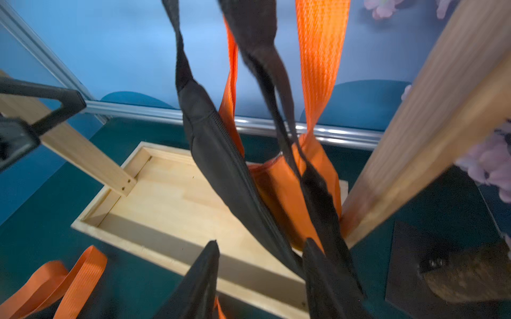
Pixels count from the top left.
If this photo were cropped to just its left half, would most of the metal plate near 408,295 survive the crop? no
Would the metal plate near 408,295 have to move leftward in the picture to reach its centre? yes
